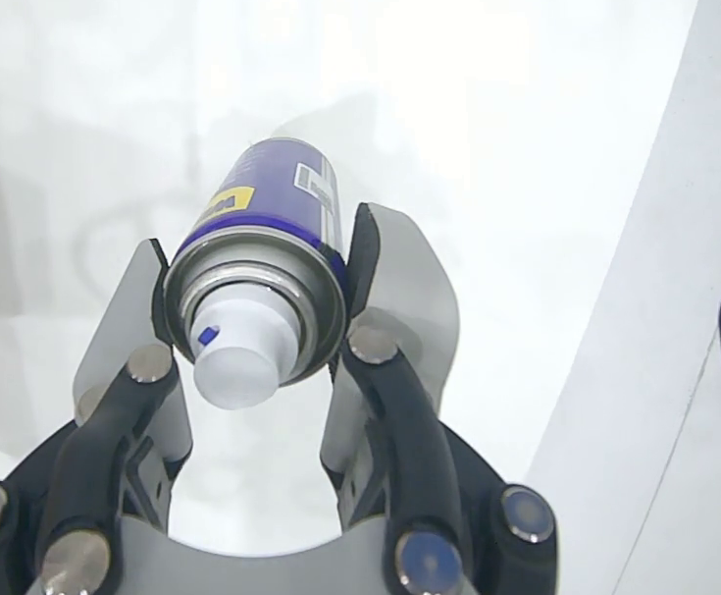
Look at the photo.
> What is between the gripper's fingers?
A blue and white spray can
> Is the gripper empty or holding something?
Holding something
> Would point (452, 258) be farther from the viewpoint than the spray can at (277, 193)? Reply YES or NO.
YES
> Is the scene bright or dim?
Bright
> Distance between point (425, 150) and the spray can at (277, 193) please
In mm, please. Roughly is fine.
It comes to 101 mm.
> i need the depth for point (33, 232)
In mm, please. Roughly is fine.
Point (33, 232) sits about 222 mm away.
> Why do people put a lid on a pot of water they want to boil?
The lid traps heat, so the water boils faster.
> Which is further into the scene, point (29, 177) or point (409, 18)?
Farther: point (29, 177)
